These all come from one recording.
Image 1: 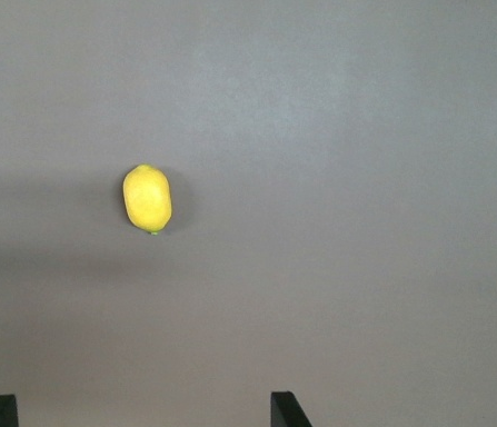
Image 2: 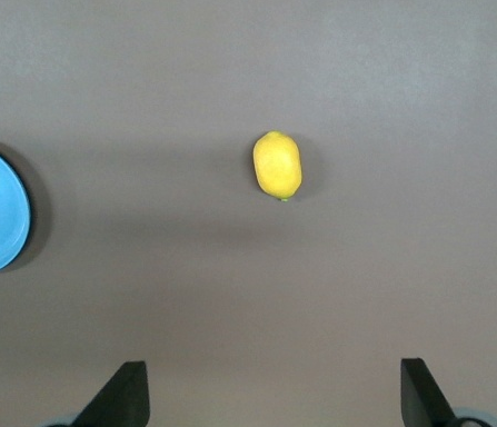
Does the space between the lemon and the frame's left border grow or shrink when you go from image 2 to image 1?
shrink
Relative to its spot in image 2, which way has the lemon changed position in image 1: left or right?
left
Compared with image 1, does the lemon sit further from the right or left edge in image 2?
left
